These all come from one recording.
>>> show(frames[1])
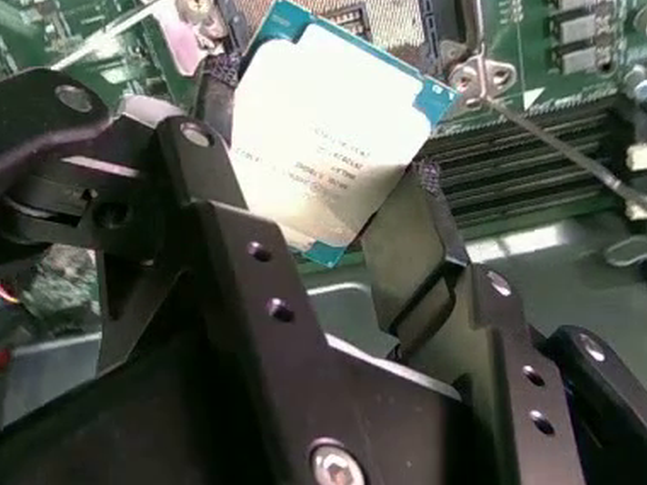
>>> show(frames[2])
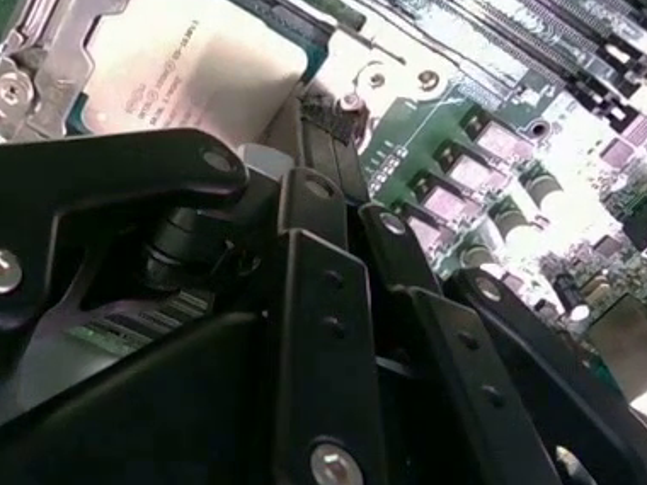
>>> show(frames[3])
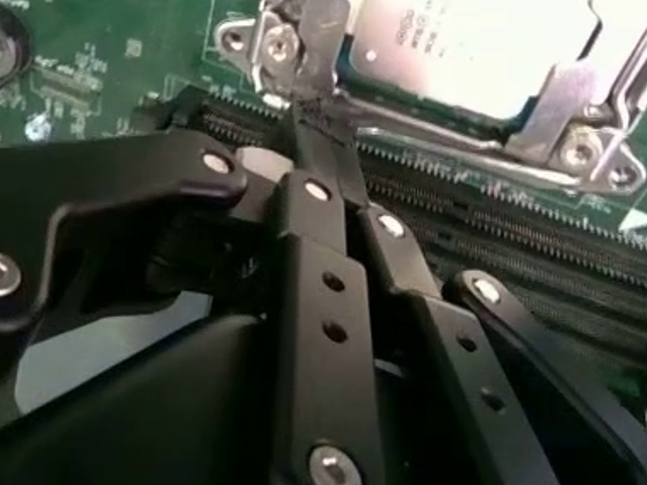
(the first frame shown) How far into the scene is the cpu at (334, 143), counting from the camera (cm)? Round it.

15 cm

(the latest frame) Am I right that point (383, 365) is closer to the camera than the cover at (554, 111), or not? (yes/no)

yes

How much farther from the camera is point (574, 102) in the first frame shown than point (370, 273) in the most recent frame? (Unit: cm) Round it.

11 cm

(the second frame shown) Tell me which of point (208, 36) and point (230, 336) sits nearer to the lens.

point (230, 336)

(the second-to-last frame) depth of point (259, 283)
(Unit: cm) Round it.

10 cm

